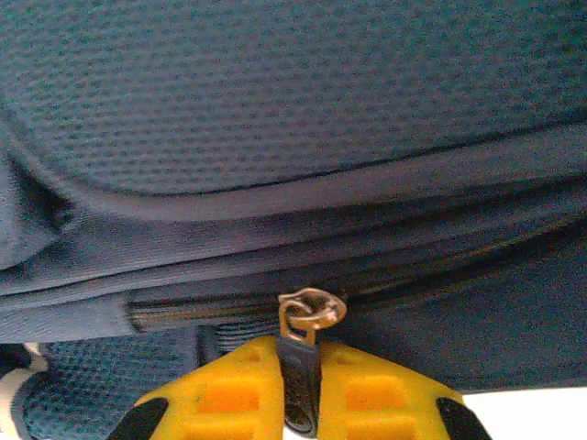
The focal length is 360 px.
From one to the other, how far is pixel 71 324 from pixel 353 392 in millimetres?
82

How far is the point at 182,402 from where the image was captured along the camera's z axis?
0.213 ft

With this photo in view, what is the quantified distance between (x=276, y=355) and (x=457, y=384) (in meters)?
0.051

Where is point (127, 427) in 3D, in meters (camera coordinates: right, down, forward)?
(-0.027, 0.033, 0.057)

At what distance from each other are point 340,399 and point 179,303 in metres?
0.049

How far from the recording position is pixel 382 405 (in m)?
0.071

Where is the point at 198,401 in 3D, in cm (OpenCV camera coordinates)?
(-1.8, 3.4, 6.8)

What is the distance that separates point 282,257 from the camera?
0.266 ft

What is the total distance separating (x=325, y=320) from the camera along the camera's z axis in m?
0.078

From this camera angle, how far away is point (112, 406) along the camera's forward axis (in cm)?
11.6

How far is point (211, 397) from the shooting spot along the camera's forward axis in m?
0.071

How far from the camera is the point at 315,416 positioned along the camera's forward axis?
3.27 inches

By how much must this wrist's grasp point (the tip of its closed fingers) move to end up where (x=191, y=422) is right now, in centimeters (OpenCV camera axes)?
(-1.7, -0.3, -3.5)

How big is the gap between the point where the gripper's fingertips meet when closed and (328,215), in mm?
42

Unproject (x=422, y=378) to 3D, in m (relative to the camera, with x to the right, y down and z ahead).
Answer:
(0.026, 0.031, 0.071)

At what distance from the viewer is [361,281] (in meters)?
0.085

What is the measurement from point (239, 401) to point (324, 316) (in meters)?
0.024

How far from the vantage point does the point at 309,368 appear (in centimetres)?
7.7

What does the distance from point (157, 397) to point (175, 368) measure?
0.047m
